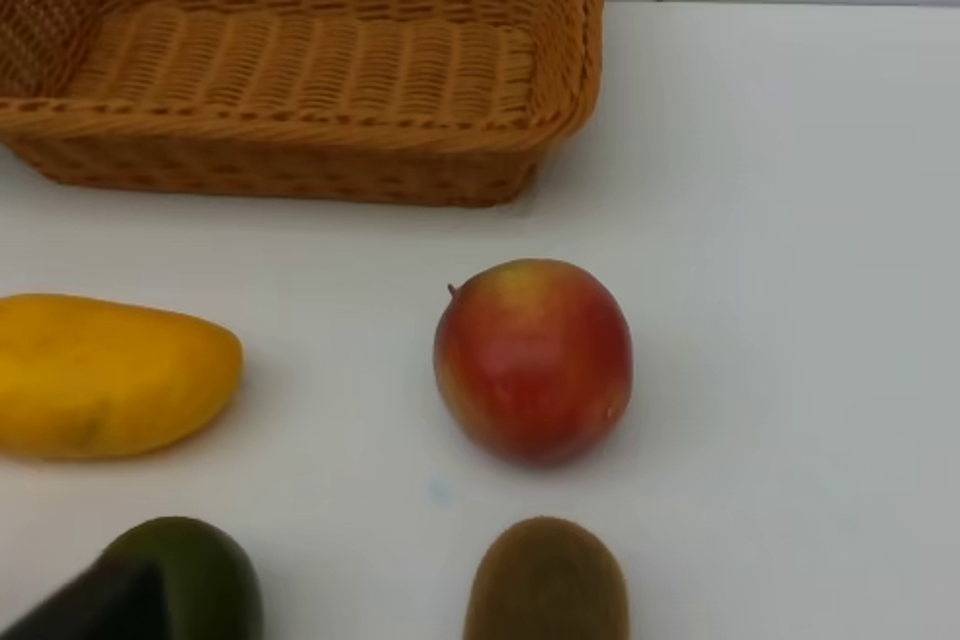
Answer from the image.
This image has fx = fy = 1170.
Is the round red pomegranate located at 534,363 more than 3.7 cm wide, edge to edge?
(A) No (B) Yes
B
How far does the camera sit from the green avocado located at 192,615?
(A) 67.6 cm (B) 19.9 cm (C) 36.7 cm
C
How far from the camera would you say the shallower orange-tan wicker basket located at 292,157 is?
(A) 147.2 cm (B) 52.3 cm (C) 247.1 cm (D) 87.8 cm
B
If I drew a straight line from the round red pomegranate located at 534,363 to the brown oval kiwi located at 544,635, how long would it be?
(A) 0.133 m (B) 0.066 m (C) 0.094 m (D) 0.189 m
C
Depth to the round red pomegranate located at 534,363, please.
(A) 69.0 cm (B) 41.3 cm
B
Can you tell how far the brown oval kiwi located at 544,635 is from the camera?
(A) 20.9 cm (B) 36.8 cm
B
